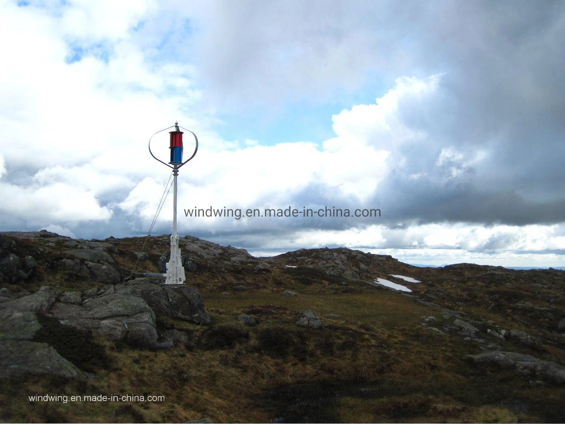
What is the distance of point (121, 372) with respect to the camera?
1912cm

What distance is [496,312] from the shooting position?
190 feet

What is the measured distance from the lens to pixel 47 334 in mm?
18984

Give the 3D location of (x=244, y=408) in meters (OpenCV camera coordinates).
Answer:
(-2.10, 10.77, 19.22)

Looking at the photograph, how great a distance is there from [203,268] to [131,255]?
12.9 m

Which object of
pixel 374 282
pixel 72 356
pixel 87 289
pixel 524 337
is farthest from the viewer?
pixel 374 282

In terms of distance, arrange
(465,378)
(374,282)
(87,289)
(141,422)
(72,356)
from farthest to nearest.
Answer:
(374,282)
(87,289)
(465,378)
(72,356)
(141,422)

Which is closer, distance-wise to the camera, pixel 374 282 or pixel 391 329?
pixel 391 329

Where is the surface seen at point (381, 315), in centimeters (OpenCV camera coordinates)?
(1158, 1210, 4094)

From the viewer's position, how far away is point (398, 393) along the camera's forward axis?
20.8 m

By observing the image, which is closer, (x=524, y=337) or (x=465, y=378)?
(x=465, y=378)

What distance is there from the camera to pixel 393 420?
667 inches

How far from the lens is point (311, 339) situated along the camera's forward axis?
29406 millimetres

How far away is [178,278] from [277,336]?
1048cm

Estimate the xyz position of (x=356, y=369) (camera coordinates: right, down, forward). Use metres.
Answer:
(5.47, 11.62, 25.78)

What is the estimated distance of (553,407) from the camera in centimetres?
1664

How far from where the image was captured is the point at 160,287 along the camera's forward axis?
2984cm

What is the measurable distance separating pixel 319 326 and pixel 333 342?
3265 millimetres

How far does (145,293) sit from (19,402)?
14.8 meters

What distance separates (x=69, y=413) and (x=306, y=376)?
15269 mm

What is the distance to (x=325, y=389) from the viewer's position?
2238 cm

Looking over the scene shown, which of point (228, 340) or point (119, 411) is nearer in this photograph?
point (119, 411)

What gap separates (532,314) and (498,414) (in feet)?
160
